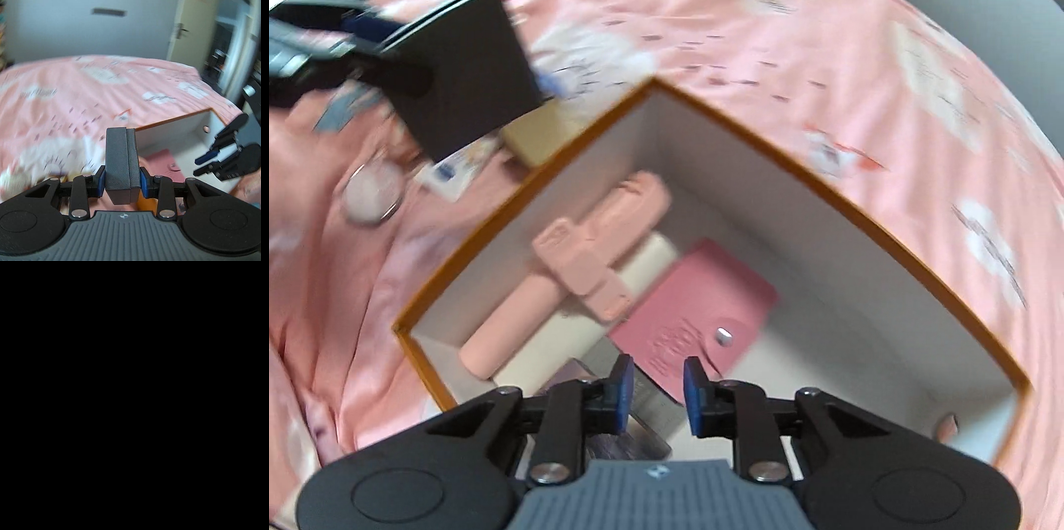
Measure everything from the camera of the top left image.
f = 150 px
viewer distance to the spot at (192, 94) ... 77.2cm.
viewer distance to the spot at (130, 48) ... 188.1cm.
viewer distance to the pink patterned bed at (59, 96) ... 54.2cm.
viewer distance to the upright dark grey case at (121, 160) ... 13.9cm.
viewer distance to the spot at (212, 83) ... 339.5cm.
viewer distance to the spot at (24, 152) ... 29.1cm.
